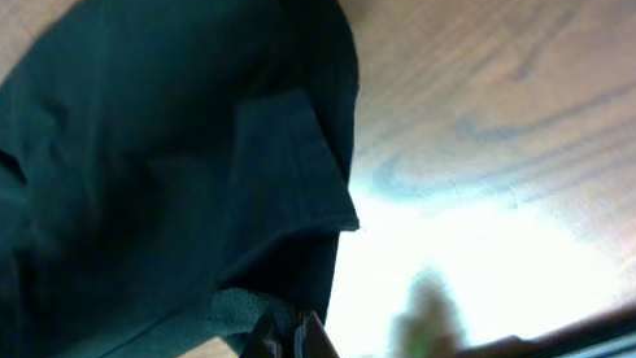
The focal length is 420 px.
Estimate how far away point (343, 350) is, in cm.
40.8
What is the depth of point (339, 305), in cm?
39.3
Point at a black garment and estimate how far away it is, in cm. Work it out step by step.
Position in the image: (131, 212)
Edge pixels: (71, 11), (206, 339)
Size in the image = sqrt((206 - 71)**2 + (339 - 11)**2) = 355 px
Actual size ~ 33.2 cm
Depth = focal length * actual size / size in the image = 420 * 33.2 / 355 = 39.3 cm
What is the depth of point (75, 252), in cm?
44.9
